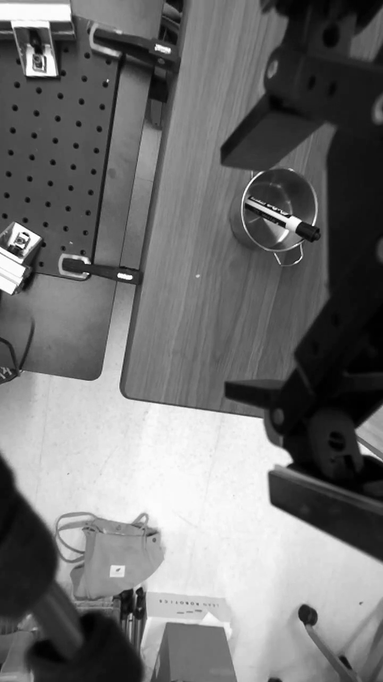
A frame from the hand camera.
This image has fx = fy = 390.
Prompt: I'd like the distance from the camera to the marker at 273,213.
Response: 515 mm.

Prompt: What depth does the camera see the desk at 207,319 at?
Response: 567 mm.

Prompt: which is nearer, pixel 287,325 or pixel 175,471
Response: Pixel 287,325.

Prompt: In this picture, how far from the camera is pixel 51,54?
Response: 451 mm.

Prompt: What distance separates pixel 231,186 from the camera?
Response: 531 mm.

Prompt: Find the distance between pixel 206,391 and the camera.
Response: 591 mm.

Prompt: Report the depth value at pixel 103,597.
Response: 1538 mm.

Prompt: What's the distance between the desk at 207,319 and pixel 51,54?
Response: 370 mm.

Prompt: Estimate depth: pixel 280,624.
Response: 1772 mm.

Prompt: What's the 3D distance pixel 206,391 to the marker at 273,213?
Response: 270 mm.

